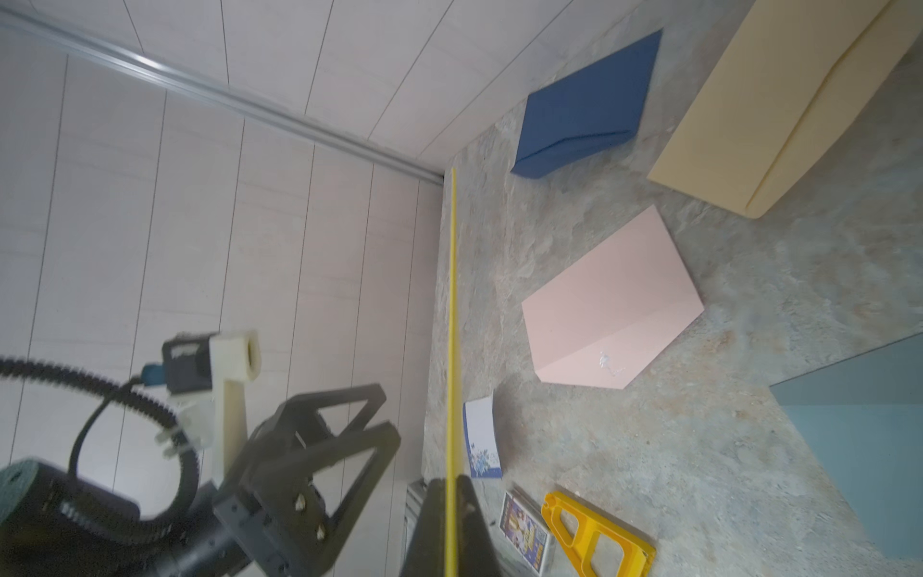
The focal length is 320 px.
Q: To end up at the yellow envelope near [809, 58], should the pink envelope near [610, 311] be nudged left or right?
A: right
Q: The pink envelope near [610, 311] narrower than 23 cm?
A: yes
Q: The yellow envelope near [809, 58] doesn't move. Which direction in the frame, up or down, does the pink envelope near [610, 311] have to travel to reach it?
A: up
